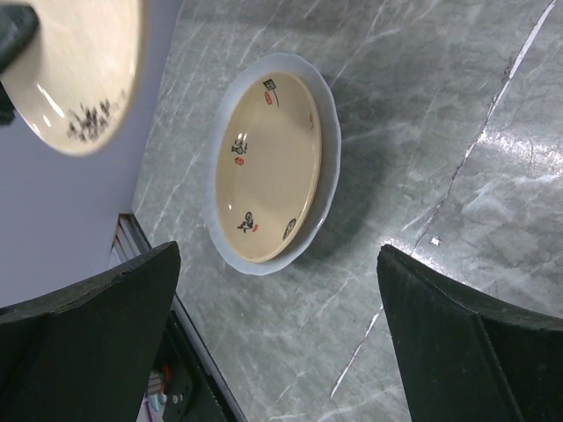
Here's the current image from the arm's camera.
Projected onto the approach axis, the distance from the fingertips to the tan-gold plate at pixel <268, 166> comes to 0.14 m.
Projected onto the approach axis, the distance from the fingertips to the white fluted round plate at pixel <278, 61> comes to 0.18 m.
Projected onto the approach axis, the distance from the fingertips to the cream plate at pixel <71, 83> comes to 0.10 m.
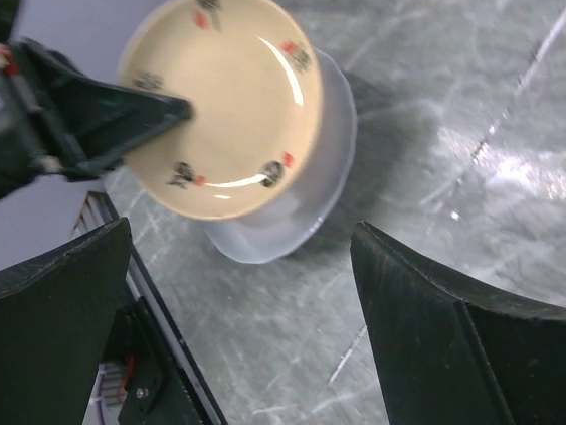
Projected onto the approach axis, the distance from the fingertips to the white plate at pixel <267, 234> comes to 0.08 m.
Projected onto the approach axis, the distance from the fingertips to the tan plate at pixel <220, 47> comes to 0.16 m.
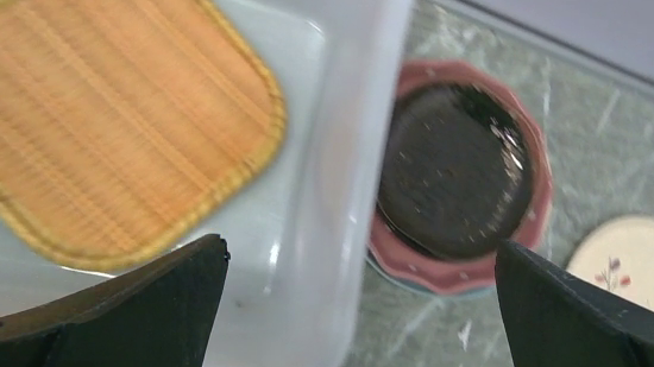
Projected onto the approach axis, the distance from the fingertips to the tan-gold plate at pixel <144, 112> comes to 0.17 m.
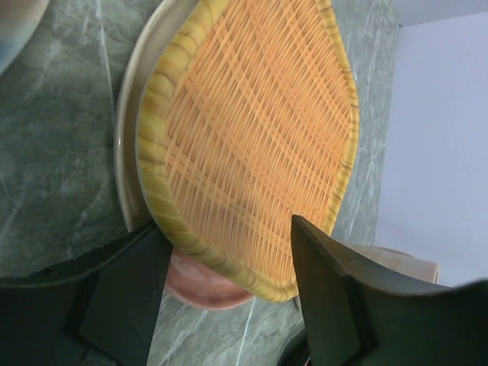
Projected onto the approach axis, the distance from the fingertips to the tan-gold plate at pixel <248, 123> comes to 0.06 m.
